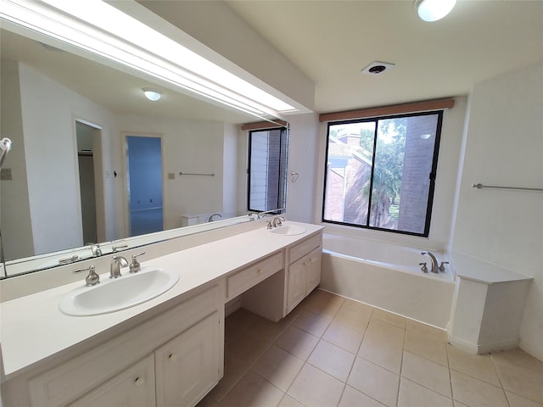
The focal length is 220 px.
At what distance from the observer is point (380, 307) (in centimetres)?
225

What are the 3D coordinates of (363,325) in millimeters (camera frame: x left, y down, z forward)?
(-846, 1118, 2000)

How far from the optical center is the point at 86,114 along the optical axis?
1135 millimetres

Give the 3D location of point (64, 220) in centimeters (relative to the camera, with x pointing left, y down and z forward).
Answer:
(101, 8, 106)

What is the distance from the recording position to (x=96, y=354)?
75 cm

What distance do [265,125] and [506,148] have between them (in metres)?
2.17

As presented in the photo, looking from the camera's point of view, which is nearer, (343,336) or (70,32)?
(70,32)

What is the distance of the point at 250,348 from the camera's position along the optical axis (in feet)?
5.53

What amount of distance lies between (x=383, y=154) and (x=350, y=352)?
2.45 metres

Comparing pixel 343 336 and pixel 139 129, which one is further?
pixel 343 336

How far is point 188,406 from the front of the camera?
3.66 feet

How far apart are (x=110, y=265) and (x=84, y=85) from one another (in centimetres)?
93

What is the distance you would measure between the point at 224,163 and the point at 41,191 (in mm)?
1186

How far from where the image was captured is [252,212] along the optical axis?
2.29 m

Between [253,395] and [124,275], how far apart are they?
1050 millimetres

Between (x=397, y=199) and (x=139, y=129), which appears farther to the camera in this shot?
(x=397, y=199)

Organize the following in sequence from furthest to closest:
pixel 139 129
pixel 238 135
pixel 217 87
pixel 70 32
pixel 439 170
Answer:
pixel 439 170, pixel 238 135, pixel 217 87, pixel 139 129, pixel 70 32

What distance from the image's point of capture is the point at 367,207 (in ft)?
10.5

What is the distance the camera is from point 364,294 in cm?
233

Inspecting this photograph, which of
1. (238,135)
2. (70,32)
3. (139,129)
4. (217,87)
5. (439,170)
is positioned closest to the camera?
(70,32)

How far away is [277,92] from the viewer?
1.67m

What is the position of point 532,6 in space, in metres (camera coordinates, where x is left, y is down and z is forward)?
(-1.36, -1.03, 1.13)

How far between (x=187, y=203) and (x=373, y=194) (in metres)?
2.59
